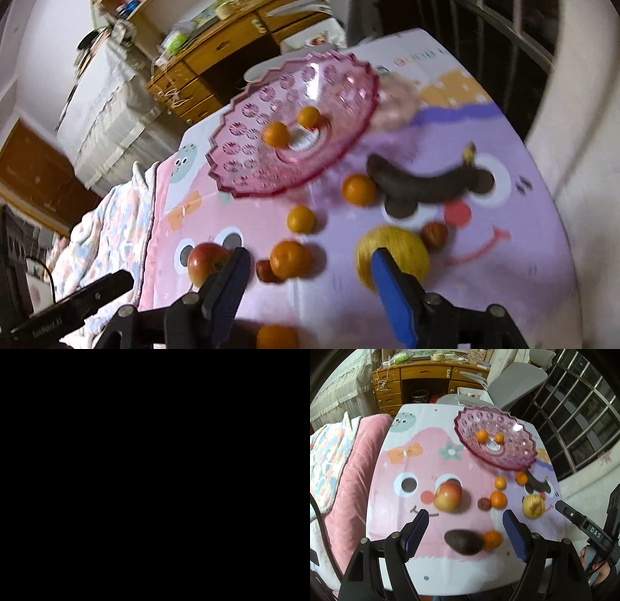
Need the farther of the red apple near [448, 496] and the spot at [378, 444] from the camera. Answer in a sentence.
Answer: Of the red apple near [448, 496] and the spot at [378, 444], the one farther from the camera is the spot at [378, 444].
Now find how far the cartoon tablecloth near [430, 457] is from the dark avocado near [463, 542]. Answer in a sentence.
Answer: A straight line from the dark avocado near [463, 542] to the cartoon tablecloth near [430, 457] would be 9.2 inches long.
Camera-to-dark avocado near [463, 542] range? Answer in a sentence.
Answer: The distance between the lens and the dark avocado near [463, 542] is 8.2 inches.
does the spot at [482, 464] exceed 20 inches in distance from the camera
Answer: Nope.
